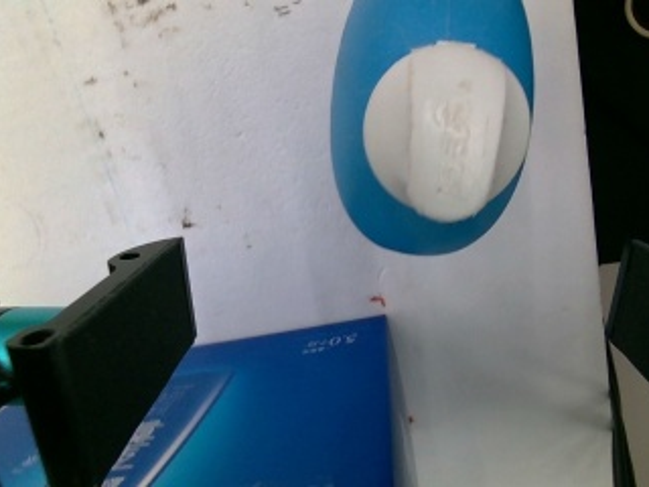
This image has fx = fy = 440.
The depth at the surface at [637, 293] is 84 millimeters.
The estimated depth of the cap near [447, 128] from the camera is 78 millimeters.
The surface at [503, 104] has a depth from the camera of 79 millimeters.
When the surface at [132, 23] and the surface at [313, 386] are compared by distance to the camera, the closer is the surface at [313, 386].
The distance from the camera to the surface at [201, 404] exceeds that to the surface at [631, 311] by 159 millimeters.
